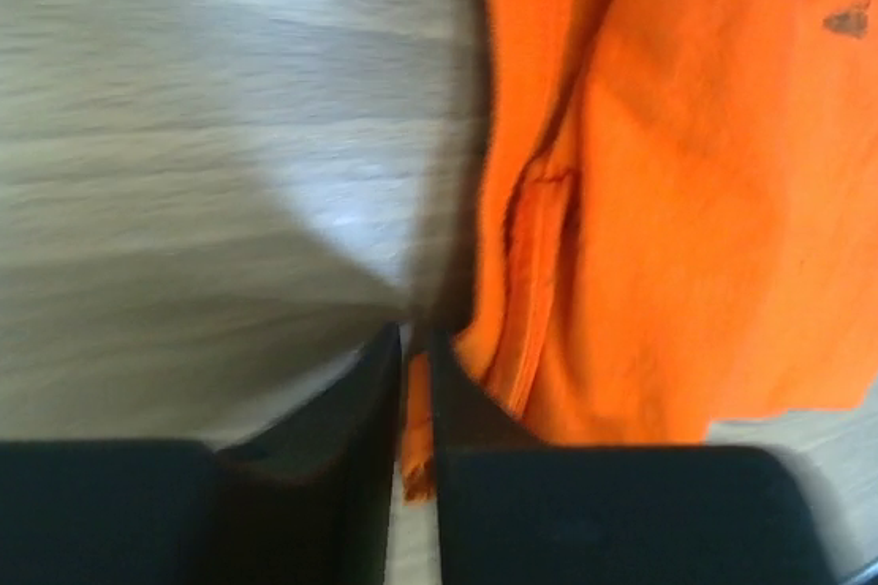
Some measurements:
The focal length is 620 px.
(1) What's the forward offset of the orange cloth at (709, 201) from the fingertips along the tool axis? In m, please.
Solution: 0.016
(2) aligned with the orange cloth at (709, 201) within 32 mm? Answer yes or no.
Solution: no
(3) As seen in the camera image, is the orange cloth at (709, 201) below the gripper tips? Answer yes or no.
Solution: no
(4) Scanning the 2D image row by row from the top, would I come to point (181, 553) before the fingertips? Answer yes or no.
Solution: no
